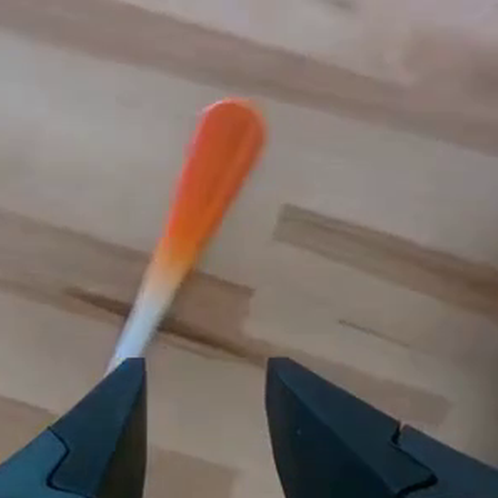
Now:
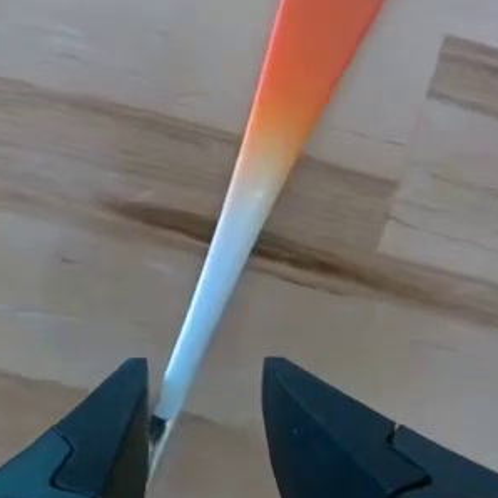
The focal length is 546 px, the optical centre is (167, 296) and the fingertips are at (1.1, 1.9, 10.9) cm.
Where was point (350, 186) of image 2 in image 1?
[224, 290]
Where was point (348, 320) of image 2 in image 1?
[222, 375]
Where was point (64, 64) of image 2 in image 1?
[51, 208]
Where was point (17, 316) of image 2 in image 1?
[10, 359]
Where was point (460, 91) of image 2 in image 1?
[294, 236]
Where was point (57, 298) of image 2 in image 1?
[35, 348]
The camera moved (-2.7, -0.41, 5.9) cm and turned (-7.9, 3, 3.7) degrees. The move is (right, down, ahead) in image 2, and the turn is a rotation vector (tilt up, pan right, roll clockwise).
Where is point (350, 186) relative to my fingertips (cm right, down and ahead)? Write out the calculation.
Match in image 1: (224, 290)
Lens distortion: small
With the camera's turn undone = (224, 290) rotated by (7.9, -3, -3.7) degrees = (193, 212)
Parallax in x = 193 - 350 = -157 px
Pixels from centre = 193 - 167 = 26 px
Depth = (focal length * move right - pixels from centre * move ahead) / parallax = (546 * (-2.7) - 26 * 5.9) / (-157) = (-1474.2 - 153.4) / (-157) = -1627.6 / (-157) = 10.4 cm
Right of the camera = (x - centre x) * depth / focal length = (350 - 167) * 10.4 / 546 = 3.5 cm
Down from the camera = (y - centre y) * depth / focal length = (186 - 296) * 10.4 / 546 = -2.1 cm
Offset = (right, down, depth) - fingertips = (3.5, -2.1, 10.4) - (1.1, 1.9, 10.9) = (2.4, -4.0, -0.5) cm
Between the fingers? no
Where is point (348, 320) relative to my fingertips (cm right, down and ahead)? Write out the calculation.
Match in image 1: (222, 375)
Lens distortion: small
With the camera's turn undone = (222, 375) rotated by (7.9, -3, -3.7) degrees = (195, 296)
Parallax in x = 195 - 348 = -153 px
Pixels from centre = 195 - 167 = 28 px
Depth = (focal length * move right - pixels from centre * move ahead) / parallax = (546 * (-2.7) - 28 * 5.9) / (-153) = (-1474.2 - 165.2) / (-153) = -1639.4 / (-153) = 10.7 cm
Right of the camera = (x - centre x) * depth / focal length = (348 - 167) * 10.7 / 546 = 3.5 cm
Down from the camera = (y - centre y) * depth / focal length = (320 - 296) * 10.7 / 546 = 0.5 cm
Offset = (right, down, depth) - fingertips = (3.5, 0.5, 10.7) - (1.1, 1.9, 10.9) = (2.4, -1.4, -0.2) cm
Between the fingers? maybe
